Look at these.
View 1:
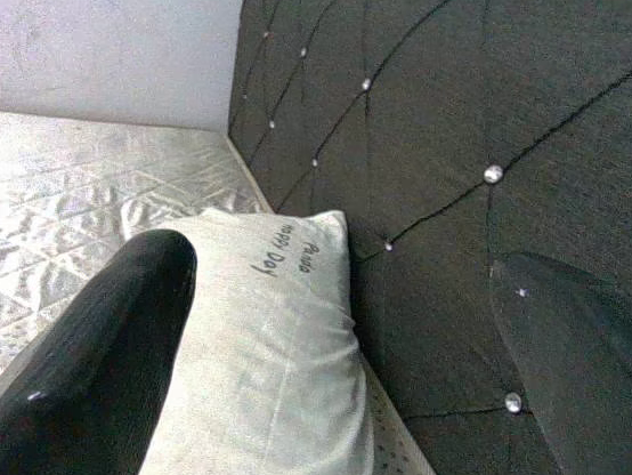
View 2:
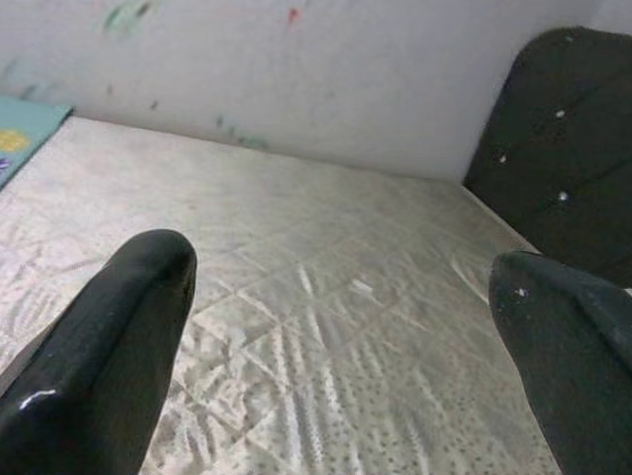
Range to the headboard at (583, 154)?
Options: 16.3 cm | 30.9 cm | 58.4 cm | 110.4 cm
110.4 cm
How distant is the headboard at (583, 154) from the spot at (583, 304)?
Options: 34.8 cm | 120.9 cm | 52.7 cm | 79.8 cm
120.9 cm
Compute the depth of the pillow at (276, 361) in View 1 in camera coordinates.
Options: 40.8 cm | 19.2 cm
40.8 cm
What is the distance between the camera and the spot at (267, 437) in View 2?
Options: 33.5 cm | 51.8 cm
51.8 cm
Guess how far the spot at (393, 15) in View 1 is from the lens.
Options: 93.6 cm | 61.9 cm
61.9 cm
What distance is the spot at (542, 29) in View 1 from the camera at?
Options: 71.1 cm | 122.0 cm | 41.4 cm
41.4 cm
